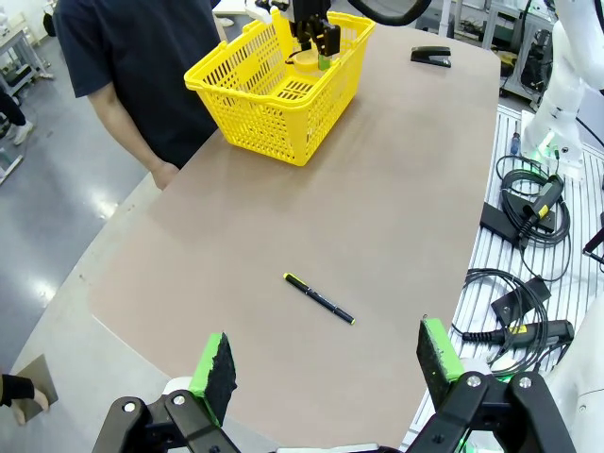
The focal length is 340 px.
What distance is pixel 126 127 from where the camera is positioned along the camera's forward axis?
2.540 feet

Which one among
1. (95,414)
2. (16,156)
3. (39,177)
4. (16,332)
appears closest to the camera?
(95,414)

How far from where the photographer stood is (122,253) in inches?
23.55

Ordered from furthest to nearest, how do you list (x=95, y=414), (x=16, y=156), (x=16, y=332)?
(x=16, y=156)
(x=16, y=332)
(x=95, y=414)

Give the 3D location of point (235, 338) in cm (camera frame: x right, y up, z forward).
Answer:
(-10.0, -16.6, 49.9)

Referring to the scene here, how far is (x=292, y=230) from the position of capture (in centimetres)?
59.2

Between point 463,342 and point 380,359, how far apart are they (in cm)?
23.5

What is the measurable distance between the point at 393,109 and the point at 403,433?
0.66 meters

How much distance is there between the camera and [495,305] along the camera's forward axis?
24.21 inches

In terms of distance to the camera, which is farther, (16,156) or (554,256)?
(16,156)

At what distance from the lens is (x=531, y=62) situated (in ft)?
6.53

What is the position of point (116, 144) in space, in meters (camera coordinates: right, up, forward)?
(-1.373, 0.631, 2.244)

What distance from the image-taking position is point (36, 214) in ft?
6.44

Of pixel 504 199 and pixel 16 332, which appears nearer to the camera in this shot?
pixel 504 199

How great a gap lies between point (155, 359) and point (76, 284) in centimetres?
148.9

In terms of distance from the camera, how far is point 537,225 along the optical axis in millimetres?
690

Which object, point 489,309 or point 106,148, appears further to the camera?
point 106,148

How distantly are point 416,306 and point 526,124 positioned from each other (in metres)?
0.78

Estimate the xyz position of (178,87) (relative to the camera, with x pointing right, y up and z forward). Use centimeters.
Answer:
(-30.6, 35.7, 77.2)

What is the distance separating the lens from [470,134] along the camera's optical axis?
27.01 inches

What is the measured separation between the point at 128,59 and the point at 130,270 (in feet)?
1.59

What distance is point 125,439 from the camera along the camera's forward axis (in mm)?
73

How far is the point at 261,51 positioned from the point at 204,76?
0.618ft
